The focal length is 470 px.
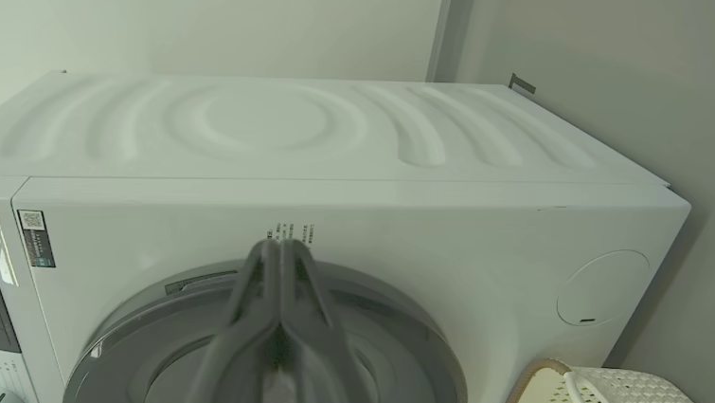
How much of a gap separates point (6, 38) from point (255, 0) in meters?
0.489

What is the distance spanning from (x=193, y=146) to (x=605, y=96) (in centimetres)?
51.8

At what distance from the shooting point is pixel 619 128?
0.632 m

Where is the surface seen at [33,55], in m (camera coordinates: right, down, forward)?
(-0.627, -0.290, 0.811)

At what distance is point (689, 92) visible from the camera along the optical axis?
0.546 metres

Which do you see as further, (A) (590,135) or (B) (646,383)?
(A) (590,135)

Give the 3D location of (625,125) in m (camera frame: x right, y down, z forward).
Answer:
(0.315, -0.090, 0.625)

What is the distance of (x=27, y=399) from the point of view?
428 mm

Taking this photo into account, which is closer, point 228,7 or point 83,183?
point 83,183

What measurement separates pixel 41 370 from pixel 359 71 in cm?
81.8

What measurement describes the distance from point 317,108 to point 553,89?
1.247ft

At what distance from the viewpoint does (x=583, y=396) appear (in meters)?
0.481

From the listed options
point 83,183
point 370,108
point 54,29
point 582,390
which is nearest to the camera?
point 83,183

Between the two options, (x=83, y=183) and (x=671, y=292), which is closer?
(x=83, y=183)

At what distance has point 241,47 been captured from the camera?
92.8 centimetres

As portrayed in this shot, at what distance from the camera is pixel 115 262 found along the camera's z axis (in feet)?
1.218

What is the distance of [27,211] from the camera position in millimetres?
334

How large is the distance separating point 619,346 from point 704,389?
0.104m

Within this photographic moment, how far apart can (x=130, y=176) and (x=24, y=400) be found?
284 mm

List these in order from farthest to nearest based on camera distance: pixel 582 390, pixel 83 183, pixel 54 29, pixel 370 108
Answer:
1. pixel 54 29
2. pixel 370 108
3. pixel 582 390
4. pixel 83 183

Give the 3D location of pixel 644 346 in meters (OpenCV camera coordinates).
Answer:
(0.318, 0.163, 0.585)

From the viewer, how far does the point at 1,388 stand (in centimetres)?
41.9

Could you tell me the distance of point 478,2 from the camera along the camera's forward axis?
3.111 feet
